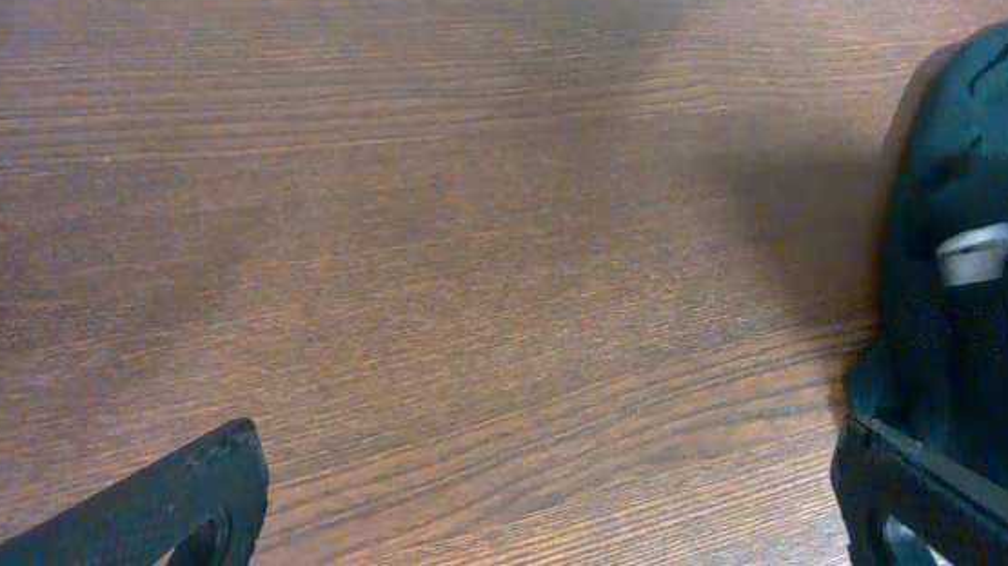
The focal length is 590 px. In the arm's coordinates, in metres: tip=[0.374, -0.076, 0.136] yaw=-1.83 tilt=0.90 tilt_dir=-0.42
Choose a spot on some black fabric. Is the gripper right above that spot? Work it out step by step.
Black fabric: at (998, 374)
Where the gripper would land: (474, 481)
Gap right in the image ≈ 0.240 m
Gap up in the image ≈ 0.049 m
Image right, in the arm's axes = (cos(yaw), sin(yaw)) = (cos(-1.83), sin(-1.83)) = (-0.256, -0.967)
Image up, in the arm's axes = (-sin(yaw), cos(yaw)) = (0.967, -0.256)
Move = gap right × image right + gap up × image up = 0.240 × (-0.256, -0.967) + 0.049 × (0.967, -0.256) = (-0.014, -0.245) m
Goal = tip + move = (0.374, -0.076) + (-0.014, -0.245) = (0.360, -0.321) m
Distance to move = √((-0.014)² + (-0.245)²) = 0.245 m
Lined up (within 0.02 m)? 0.245 ≥ 0.02, so no
